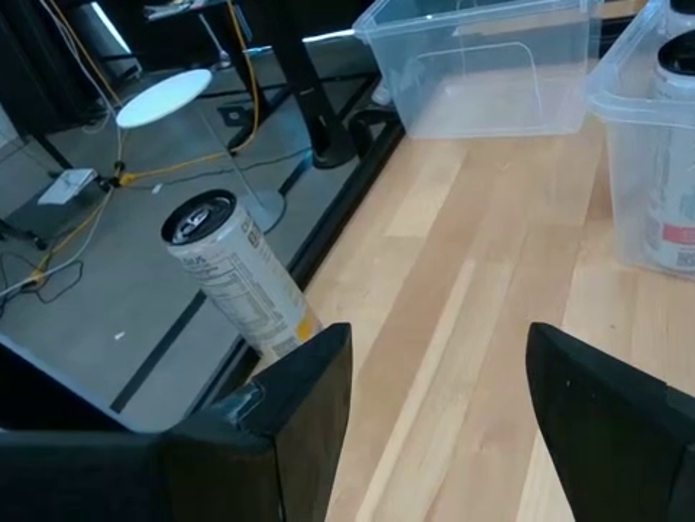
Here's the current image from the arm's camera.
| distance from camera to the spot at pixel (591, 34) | 0.420 m |
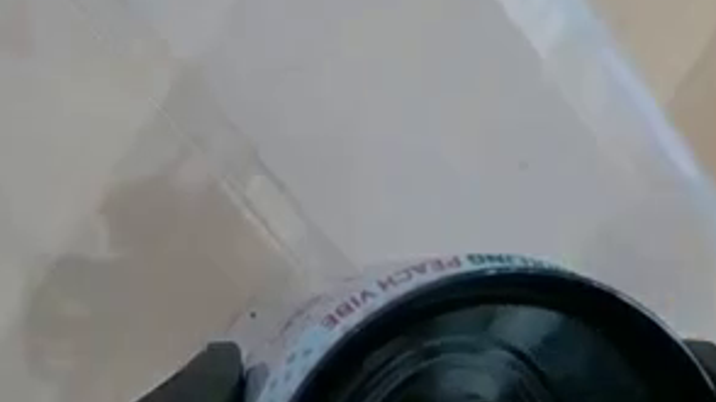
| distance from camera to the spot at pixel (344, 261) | 0.249 m |
